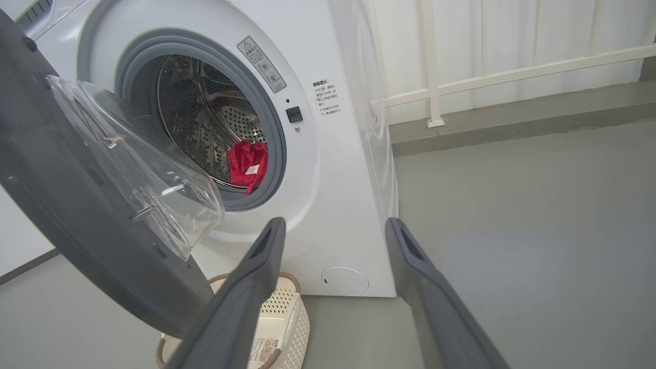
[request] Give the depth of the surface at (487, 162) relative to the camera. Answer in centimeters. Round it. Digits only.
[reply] 86
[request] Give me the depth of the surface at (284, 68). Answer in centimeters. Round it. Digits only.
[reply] 34
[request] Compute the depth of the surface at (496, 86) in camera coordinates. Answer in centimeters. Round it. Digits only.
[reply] 101
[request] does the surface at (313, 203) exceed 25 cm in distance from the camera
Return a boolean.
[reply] true
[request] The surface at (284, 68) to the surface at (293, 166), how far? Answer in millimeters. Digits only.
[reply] 154
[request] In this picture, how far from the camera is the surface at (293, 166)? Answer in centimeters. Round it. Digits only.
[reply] 42
